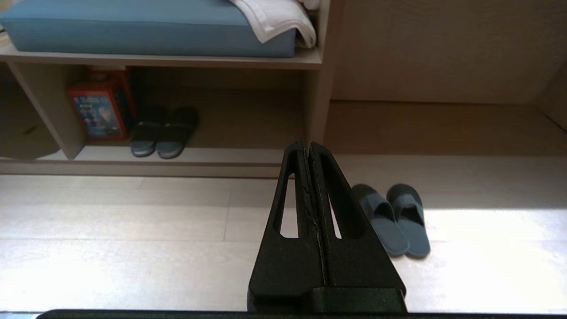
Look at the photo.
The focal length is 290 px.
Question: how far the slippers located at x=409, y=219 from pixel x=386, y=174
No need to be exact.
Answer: Around 213 mm.

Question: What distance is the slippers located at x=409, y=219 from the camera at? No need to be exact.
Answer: That's 881 mm.

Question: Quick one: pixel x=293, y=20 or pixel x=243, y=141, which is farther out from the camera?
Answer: Pixel x=243, y=141 is more distant.

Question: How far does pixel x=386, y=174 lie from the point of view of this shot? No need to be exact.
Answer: Approximately 1045 mm.

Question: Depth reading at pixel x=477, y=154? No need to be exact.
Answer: The camera is 1141 mm from pixel x=477, y=154.

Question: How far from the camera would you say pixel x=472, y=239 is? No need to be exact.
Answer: About 858 mm from the camera.

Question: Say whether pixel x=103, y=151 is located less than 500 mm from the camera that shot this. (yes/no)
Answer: no

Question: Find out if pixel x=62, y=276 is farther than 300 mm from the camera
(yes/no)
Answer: yes

